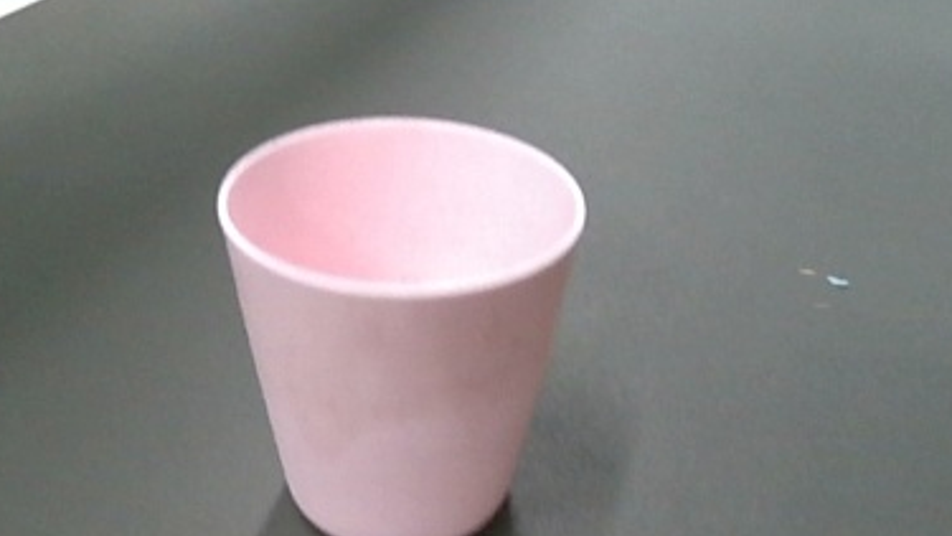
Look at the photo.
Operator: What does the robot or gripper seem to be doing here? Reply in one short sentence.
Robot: It seems to be looking at or approaching a cup on a dark surface, perhaps to pick it up.
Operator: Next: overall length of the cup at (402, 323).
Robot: about 10.2 centimeters
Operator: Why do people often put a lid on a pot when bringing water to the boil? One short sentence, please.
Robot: A lid traps heat and steam, so the water boils faster and uses less energy.
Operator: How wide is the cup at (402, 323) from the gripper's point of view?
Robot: about 6.6 centimeters
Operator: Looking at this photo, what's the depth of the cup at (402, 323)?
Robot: about 18.3 centimeters
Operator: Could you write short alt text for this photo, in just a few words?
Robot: An open cup on a dark surface
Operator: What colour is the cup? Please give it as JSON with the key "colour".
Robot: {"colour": "pink"}
